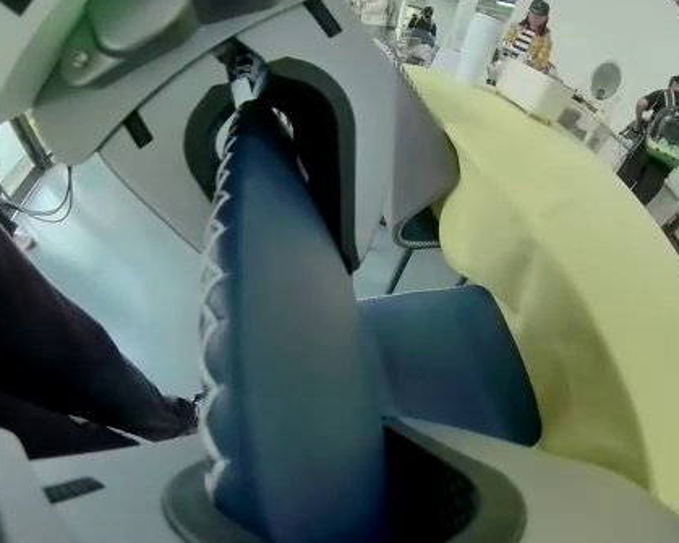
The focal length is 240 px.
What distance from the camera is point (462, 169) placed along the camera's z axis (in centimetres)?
39.4

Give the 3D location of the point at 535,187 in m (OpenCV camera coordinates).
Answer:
(0.276, -0.127, 0.284)

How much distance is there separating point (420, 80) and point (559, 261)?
61.2cm

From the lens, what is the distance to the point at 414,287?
1.12m

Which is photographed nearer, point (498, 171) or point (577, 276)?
point (577, 276)

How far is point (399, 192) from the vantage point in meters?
0.50

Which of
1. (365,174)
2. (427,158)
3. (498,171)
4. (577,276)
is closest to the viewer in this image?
(365,174)

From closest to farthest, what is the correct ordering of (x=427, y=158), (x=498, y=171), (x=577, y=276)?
(x=577, y=276) → (x=498, y=171) → (x=427, y=158)

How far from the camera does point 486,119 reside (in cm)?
43.3

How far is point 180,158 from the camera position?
9.1 centimetres

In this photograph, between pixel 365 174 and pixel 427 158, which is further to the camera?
pixel 427 158

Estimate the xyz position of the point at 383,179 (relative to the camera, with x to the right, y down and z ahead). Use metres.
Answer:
(0.020, -0.044, 0.112)

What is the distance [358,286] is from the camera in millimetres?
1117

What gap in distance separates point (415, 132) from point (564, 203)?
27.1cm

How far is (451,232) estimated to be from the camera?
0.48 m

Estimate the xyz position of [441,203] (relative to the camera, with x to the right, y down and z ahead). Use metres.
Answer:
(0.220, -0.151, 0.504)

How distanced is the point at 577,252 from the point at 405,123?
1.111 feet

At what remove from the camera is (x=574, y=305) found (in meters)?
0.18

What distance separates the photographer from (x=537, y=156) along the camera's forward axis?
0.36 metres

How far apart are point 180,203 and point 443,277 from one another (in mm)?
1210

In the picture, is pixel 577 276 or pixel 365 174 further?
pixel 577 276

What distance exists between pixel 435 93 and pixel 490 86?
1.285 ft
